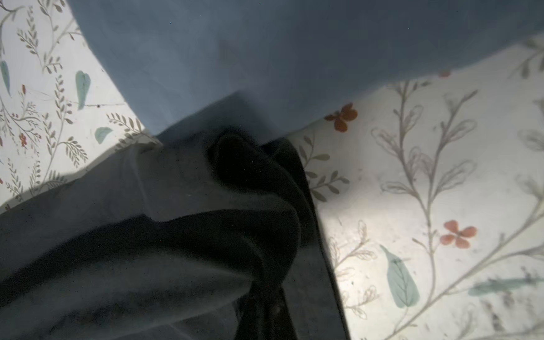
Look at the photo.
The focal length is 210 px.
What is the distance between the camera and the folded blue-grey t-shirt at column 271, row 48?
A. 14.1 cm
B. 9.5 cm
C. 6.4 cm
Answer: C
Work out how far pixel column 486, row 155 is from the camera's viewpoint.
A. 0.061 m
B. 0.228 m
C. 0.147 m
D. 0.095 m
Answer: D
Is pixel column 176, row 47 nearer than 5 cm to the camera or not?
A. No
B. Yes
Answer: A
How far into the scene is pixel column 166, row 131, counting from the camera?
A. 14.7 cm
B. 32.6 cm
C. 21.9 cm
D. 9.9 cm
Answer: D
